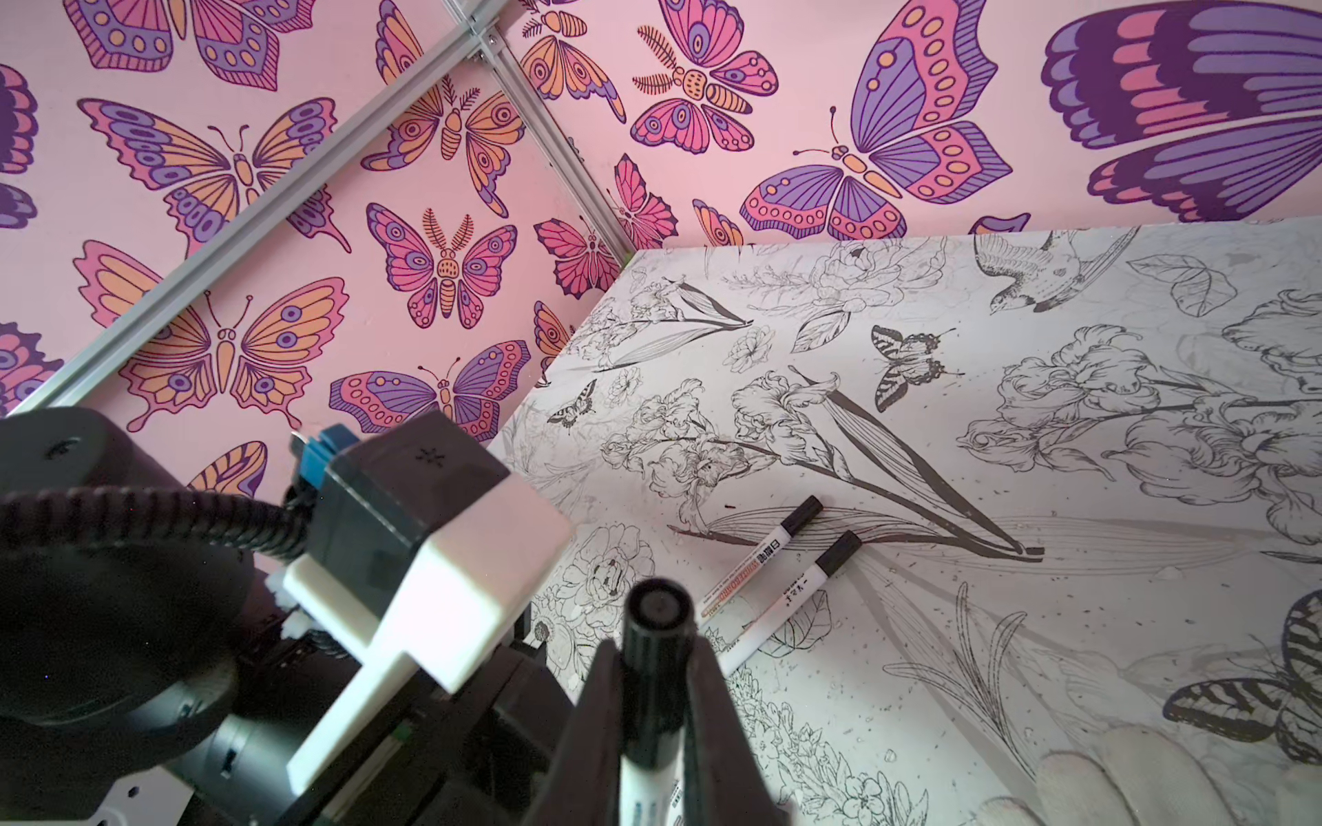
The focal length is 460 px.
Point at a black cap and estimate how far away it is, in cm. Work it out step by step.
Position in the image: (658, 606)
Endpoints: (648, 768), (663, 579)
Size in the image = sqrt((663 - 648)^2 + (768 - 579)^2) = 190 px
Physical size: about 3.5 cm
Depth = focal length * physical size / size in the image = 460 * 3.5 / 190 = 8.5 cm
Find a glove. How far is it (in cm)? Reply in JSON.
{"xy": [1154, 787], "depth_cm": 20.6}
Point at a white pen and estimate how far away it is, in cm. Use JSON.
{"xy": [842, 548], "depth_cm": 33.3}
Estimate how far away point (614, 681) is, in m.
0.080
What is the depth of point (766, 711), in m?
0.309
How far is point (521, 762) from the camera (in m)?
0.131
